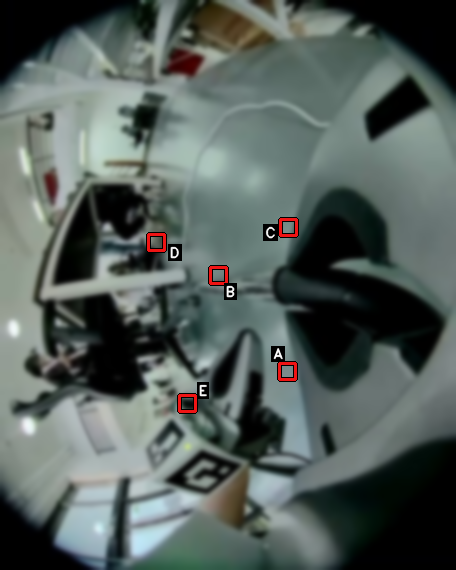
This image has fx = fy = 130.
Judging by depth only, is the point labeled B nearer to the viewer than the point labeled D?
yes
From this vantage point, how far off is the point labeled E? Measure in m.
0.132
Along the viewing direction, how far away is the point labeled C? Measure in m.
0.235
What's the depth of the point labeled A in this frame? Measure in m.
0.277
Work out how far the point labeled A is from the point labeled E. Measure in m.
0.254
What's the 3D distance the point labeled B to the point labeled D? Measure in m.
1.118
